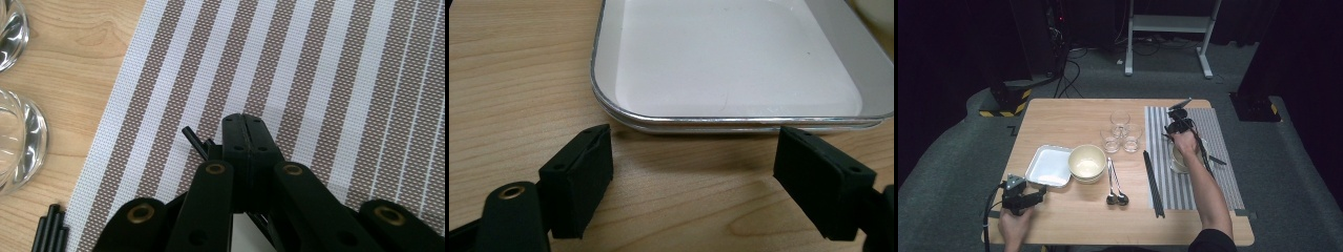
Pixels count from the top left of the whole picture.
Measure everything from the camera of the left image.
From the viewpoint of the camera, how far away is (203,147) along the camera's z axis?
0.131 meters

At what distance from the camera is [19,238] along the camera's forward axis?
0.443 ft

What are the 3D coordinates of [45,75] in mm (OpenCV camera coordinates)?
(-115, -33, 148)

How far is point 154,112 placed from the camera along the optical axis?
0.138 m

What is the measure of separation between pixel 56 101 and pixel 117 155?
5.6cm

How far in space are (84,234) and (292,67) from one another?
157mm

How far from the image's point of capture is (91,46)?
14.8cm

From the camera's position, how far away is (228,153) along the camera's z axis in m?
0.079

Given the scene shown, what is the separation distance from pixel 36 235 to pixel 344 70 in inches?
7.97

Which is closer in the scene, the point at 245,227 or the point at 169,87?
the point at 245,227

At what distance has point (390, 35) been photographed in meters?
0.133

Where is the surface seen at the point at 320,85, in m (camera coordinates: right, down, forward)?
(0.058, -0.024, 0.133)

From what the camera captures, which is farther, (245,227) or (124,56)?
(124,56)

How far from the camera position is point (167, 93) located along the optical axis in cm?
13.9

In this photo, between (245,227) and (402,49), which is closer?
(245,227)

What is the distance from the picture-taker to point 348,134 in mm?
128

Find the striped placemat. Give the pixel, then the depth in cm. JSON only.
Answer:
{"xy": [324, 67], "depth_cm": 13.4}

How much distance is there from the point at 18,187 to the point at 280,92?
16.7 cm
